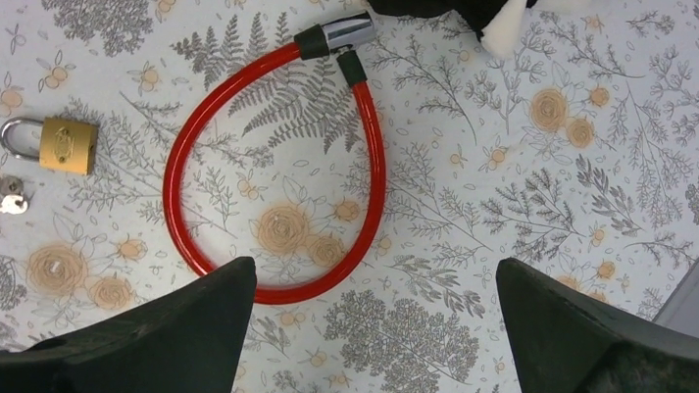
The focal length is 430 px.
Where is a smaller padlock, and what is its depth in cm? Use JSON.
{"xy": [67, 136], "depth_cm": 30.0}
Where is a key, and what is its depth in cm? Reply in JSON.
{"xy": [12, 205], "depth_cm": 30.6}
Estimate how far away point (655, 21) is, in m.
0.41
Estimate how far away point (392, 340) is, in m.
0.39
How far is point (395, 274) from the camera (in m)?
0.38
